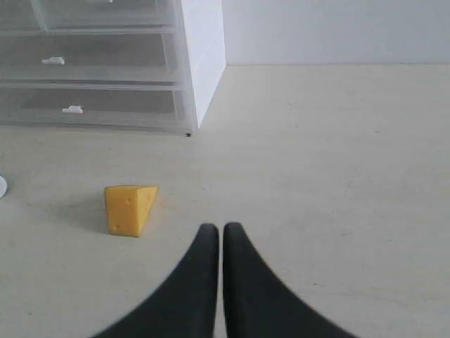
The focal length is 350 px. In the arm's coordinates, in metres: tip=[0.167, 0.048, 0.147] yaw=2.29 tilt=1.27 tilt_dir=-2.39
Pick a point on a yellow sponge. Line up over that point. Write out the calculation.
Yellow sponge: pixel (130, 207)
Going straight down, the gripper lands: below the picture
Offset right in the picture ≈ -0.101 m
Offset up in the picture ≈ 0.161 m
Picture right, in the arm's axes = (cos(yaw), sin(yaw)) = (cos(2.29), sin(2.29)) = (-0.659, 0.752)
Picture up, in the arm's axes = (-sin(yaw), cos(yaw)) = (-0.752, -0.659)
Move = offset right * picture right + offset up * picture up = -0.101 * (-0.659, 0.752) + 0.161 * (-0.752, -0.659) = (-0.055, -0.182) m
Target = tip + move = (0.167, 0.048) + (-0.055, -0.182) = (0.112, -0.134) m
Distance to move = sqrt((-0.055)^2 + (-0.182)^2) = 0.190 m
Lined up already (within 0.02 m)? 0.190 >= 0.02, so no
